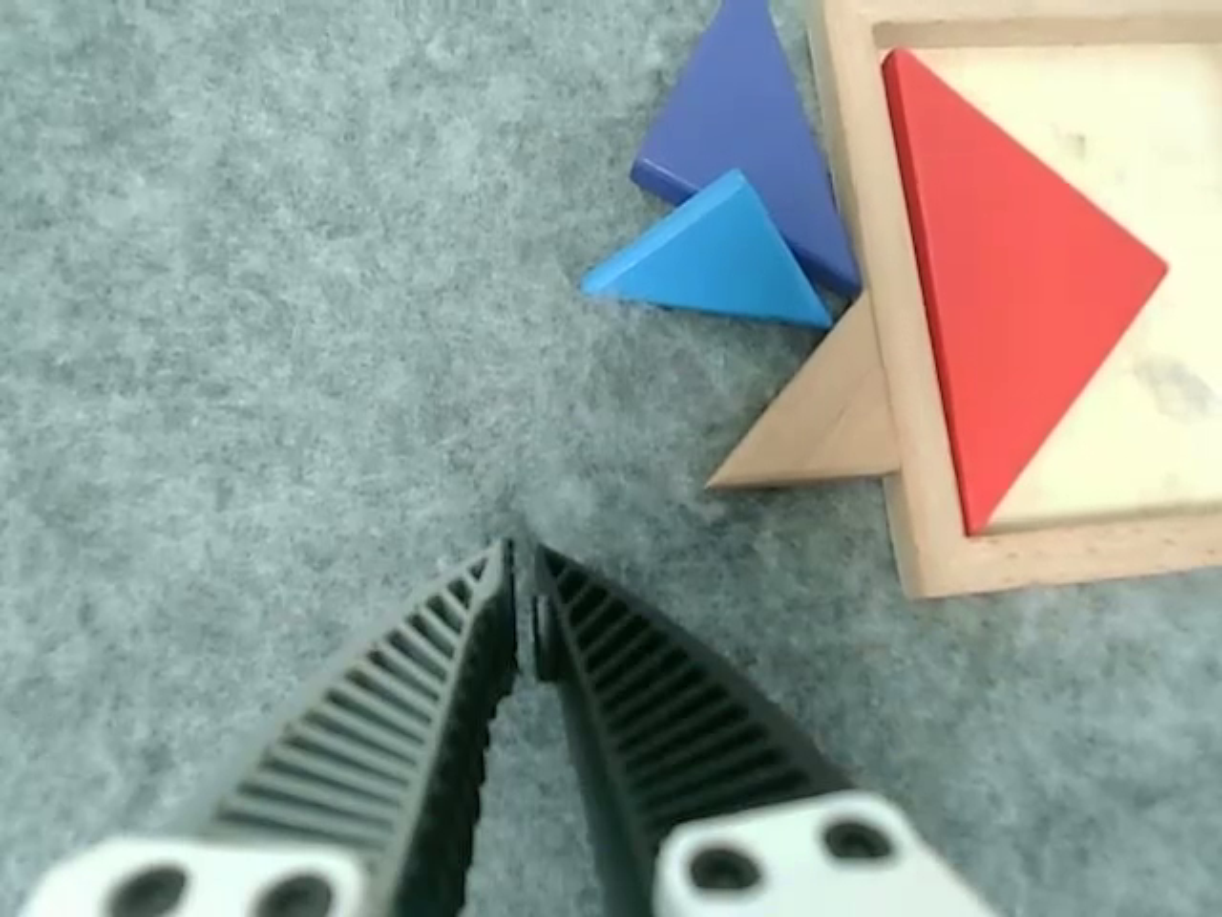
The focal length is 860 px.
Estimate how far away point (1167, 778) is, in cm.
15.0
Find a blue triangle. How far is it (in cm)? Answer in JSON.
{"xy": [715, 258], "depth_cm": 15.4}
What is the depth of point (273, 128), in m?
0.16
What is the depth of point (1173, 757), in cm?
14.8
